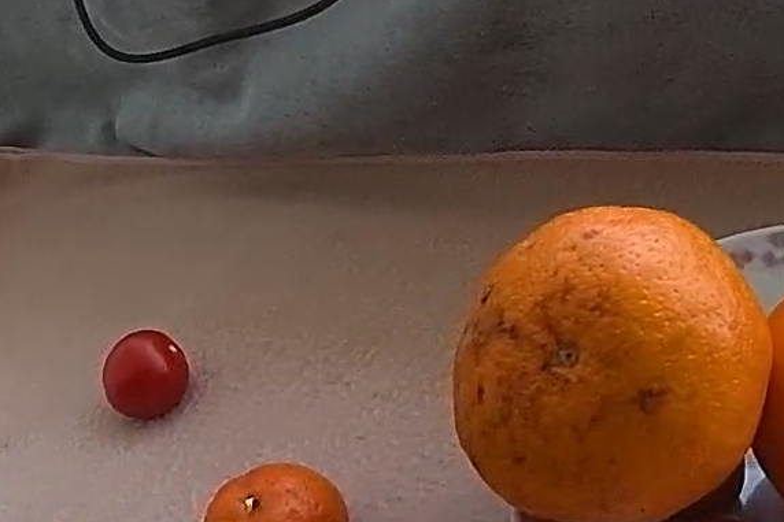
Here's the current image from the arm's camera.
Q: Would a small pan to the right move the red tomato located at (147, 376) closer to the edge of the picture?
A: yes
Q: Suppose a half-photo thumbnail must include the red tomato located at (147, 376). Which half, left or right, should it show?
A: left
